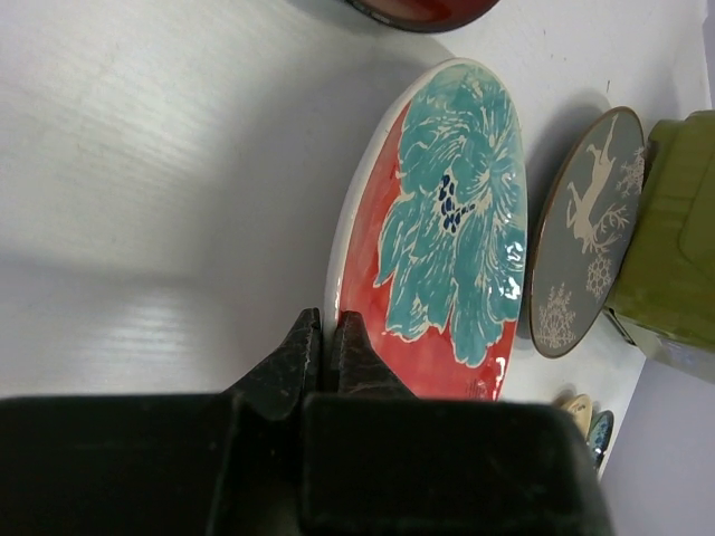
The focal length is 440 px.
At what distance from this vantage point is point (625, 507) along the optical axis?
2.688 ft

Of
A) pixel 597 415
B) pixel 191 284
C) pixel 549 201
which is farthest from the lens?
pixel 597 415

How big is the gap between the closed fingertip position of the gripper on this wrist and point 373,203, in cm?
4.5

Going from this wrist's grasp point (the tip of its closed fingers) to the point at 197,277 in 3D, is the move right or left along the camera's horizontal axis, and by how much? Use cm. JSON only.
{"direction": "left", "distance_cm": 5.1}

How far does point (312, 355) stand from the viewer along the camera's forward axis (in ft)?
0.335

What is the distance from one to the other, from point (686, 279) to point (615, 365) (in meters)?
0.272

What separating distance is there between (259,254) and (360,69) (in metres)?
0.090

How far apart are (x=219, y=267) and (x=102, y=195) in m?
0.048

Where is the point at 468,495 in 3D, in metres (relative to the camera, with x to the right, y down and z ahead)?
(0.008, 0.015, 0.030)

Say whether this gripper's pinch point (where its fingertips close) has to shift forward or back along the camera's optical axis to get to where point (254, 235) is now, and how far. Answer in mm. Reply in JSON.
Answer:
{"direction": "forward", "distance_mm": 25}

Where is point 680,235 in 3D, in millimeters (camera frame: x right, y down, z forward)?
(324, -36, 424)

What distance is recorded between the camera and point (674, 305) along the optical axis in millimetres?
419

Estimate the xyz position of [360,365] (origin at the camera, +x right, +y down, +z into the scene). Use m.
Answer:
(0.002, 0.020, 0.095)

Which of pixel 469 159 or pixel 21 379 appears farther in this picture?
pixel 469 159

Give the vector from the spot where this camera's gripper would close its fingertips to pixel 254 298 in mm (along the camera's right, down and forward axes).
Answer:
(-34, -6, 33)

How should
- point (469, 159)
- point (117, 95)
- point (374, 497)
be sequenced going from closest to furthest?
point (374, 497), point (117, 95), point (469, 159)

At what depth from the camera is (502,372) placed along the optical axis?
0.262m

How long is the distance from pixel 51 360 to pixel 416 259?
0.144 meters

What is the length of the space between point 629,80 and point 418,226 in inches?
12.74

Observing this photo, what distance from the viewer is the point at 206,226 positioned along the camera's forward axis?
0.160 m

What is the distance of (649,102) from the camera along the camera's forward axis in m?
0.435

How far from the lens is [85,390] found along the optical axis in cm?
14.7

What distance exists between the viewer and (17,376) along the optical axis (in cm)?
13.2

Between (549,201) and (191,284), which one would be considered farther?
(549,201)

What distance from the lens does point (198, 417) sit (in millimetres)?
34

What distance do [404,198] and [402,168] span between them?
0.013 metres

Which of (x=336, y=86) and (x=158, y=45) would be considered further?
(x=336, y=86)
